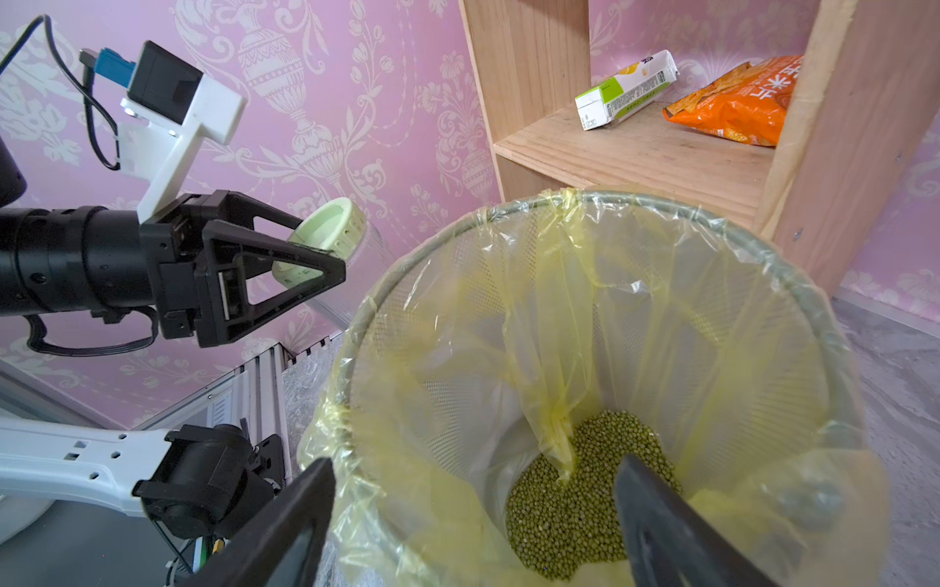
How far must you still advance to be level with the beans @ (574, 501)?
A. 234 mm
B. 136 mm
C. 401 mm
B
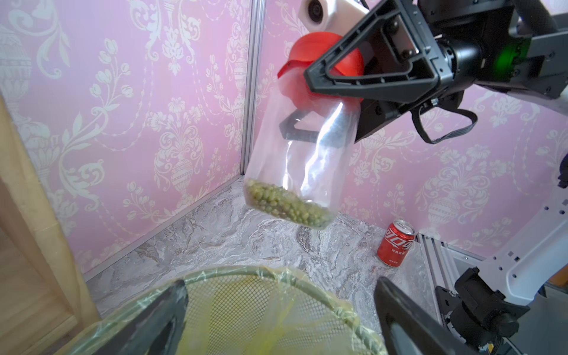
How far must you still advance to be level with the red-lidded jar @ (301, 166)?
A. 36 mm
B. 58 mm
B
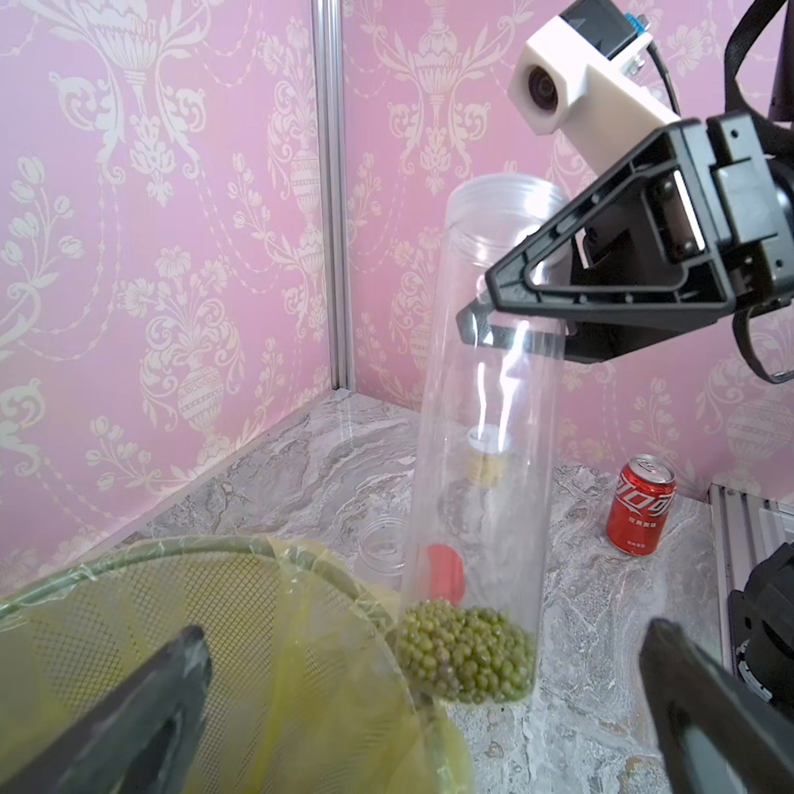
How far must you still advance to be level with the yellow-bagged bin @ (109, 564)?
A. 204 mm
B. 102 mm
B
